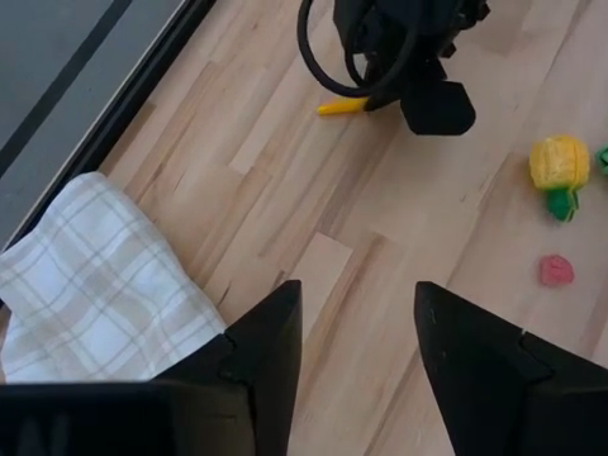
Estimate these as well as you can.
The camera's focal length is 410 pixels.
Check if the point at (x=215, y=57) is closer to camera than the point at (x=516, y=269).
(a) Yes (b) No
b
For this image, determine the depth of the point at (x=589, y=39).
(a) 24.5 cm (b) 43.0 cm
b
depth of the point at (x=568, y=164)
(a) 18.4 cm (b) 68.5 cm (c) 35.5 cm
c
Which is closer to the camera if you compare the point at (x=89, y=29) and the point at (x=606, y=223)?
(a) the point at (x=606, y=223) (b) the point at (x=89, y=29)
a
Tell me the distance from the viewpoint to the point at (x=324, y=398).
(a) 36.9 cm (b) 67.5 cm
a
